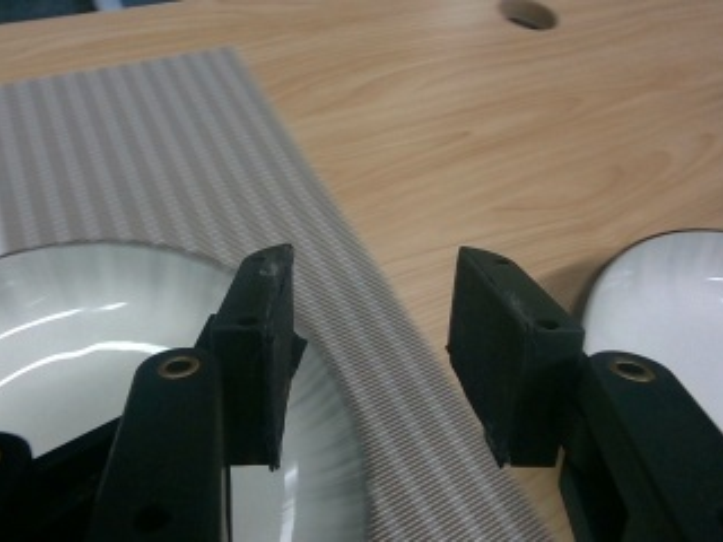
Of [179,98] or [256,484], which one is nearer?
[256,484]

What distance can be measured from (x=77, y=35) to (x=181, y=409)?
0.334 meters

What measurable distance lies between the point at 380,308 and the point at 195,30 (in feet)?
0.780

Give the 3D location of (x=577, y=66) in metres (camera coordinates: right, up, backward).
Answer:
(0.158, 0.151, -0.371)

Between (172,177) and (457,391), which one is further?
(172,177)

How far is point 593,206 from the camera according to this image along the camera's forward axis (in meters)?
0.286

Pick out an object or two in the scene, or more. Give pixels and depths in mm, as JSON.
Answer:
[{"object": "mat", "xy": [132, 145], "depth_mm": 254}]

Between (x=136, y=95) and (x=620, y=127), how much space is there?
1.007 ft

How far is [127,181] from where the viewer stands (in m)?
0.240

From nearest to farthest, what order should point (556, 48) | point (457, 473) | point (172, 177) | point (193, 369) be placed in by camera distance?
point (193, 369)
point (457, 473)
point (172, 177)
point (556, 48)

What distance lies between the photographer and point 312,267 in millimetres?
229

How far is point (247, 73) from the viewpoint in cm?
30.4

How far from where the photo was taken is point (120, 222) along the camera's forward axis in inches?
8.87

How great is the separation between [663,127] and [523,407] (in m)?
0.339

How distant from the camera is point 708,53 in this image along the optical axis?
1.354 ft

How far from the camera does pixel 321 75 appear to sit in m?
0.316

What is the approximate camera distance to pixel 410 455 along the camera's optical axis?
188mm

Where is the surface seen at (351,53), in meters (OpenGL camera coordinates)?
(-0.007, 0.149, -0.335)
